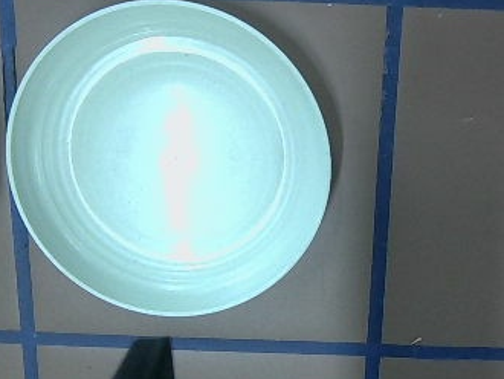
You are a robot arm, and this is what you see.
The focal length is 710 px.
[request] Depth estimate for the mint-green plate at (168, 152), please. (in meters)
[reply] Roughly 0.452 m.
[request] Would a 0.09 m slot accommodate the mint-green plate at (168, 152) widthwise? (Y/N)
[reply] N
